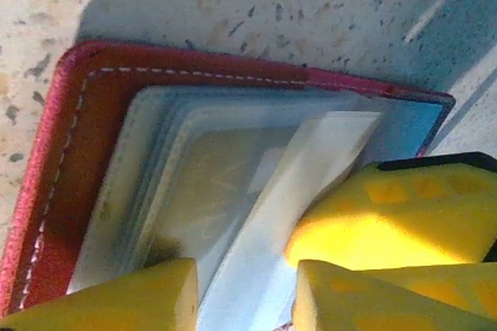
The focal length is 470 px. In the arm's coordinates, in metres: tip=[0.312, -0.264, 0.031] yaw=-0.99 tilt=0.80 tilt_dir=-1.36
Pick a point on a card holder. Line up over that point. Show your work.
Card holder: at (82, 172)
Where the gripper would land: (205, 243)
Offset right in the image ≈ -0.017 m
Offset up in the image ≈ 0.034 m
Image right, in the arm's axes = (cos(yaw), sin(yaw)) = (cos(-0.99), sin(-0.99)) = (0.549, -0.836)
Image up, in the arm's axes = (-sin(yaw), cos(yaw)) = (0.836, 0.549)
Move = offset right · image right + offset up · image up = -0.017 · (0.549, -0.836) + 0.034 · (0.836, 0.549) = (0.019, 0.033) m
Target = tip + move = (0.312, -0.264) + (0.019, 0.033) = (0.331, -0.231) m
Distance to move = √(0.019² + 0.033²) = 0.038 m
Lined up already (within 0.02 m)? 0.038 ≥ 0.02, so no
